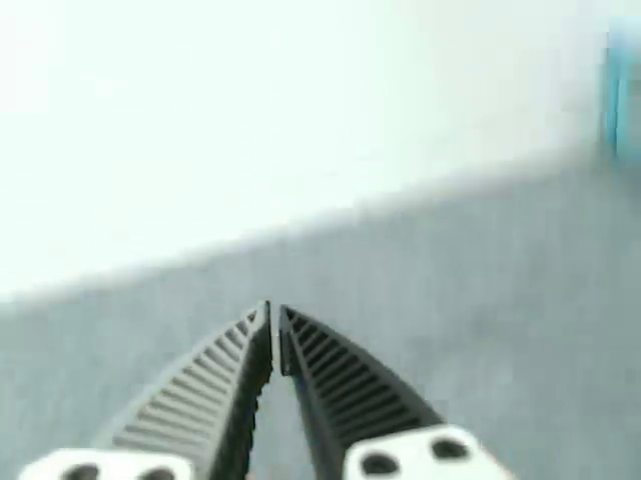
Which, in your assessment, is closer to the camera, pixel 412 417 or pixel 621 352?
pixel 412 417

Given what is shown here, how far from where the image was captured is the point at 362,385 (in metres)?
0.090

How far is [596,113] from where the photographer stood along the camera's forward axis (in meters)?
0.485

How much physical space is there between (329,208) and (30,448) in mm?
302

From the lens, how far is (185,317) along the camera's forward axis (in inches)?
13.37

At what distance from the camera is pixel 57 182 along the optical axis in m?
0.373

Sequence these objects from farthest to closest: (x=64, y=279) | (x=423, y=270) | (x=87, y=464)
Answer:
(x=64, y=279)
(x=423, y=270)
(x=87, y=464)

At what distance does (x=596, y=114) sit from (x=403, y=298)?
33.3cm

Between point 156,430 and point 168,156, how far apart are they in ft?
1.119

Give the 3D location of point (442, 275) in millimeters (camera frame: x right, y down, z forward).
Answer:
(95, 27, 348)

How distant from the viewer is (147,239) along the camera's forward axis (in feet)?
1.367

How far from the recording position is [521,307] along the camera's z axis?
1.022ft

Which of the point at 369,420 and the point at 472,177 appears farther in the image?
the point at 472,177

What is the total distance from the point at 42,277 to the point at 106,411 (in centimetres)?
18.9

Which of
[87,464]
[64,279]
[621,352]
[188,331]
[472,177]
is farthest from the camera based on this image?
[472,177]

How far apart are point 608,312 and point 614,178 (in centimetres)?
20.1

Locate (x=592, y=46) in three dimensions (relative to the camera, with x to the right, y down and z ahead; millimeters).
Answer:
(269, -191, 445)

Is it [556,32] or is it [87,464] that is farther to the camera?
[556,32]

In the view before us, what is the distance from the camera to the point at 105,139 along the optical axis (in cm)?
36.7

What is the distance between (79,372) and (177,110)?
0.211 meters

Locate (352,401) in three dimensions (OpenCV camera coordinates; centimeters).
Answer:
(0.6, 3.1, 8.6)

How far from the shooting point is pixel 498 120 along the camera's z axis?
457 millimetres

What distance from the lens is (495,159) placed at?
47.9cm
